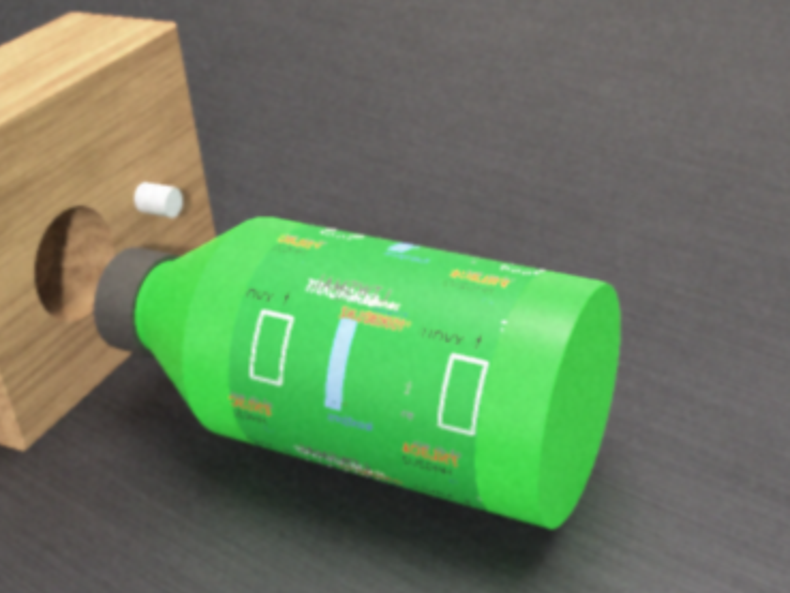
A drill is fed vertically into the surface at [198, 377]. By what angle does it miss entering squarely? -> 82°
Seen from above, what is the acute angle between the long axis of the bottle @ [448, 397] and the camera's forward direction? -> 61°
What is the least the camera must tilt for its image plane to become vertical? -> 32°
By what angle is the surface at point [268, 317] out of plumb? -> 46°
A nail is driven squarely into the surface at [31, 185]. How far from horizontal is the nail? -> 0°
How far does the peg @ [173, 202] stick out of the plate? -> 1.1 centimetres
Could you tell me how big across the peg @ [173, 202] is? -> 0.9 centimetres
